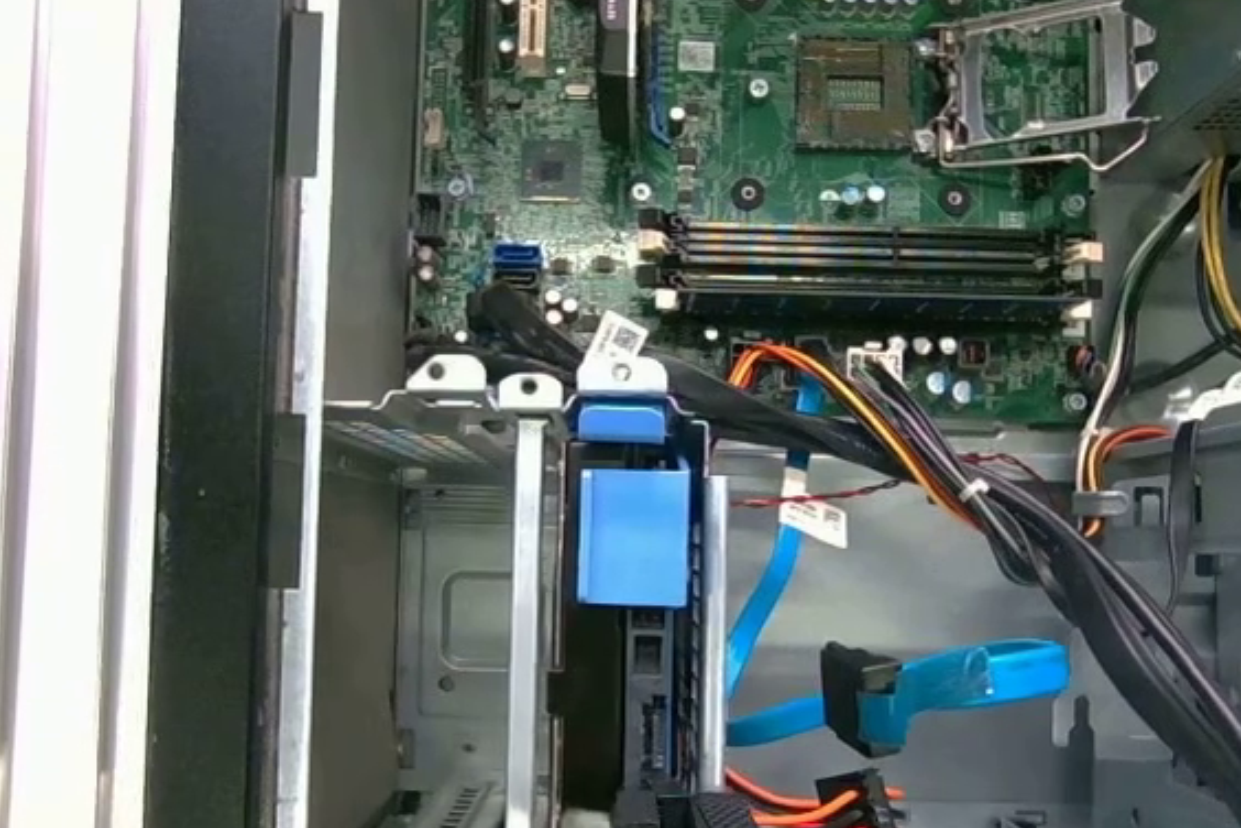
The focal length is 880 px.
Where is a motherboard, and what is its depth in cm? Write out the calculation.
Location: (696, 146)
Edges: (419, 191), (1090, 191)
Size in pixels = 1090 − 419 = 671 px
Actual size ≈ 24.2 cm
Depth = focal length × actual size / size in pixels = 880 × 24.2 / 671 = 31.7 cm
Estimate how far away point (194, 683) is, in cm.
15.1
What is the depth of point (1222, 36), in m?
0.26
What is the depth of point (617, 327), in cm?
23.7
